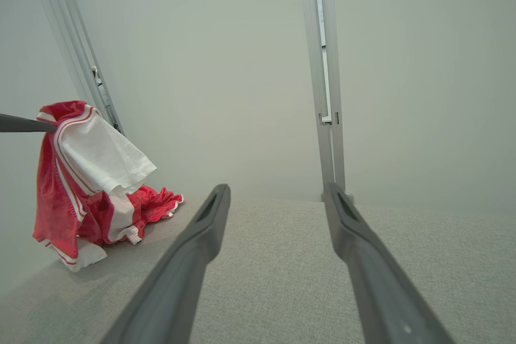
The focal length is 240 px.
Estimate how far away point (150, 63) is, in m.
0.938
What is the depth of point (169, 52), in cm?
87.8
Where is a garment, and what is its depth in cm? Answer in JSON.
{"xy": [97, 204], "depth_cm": 42.9}
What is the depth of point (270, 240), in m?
0.392
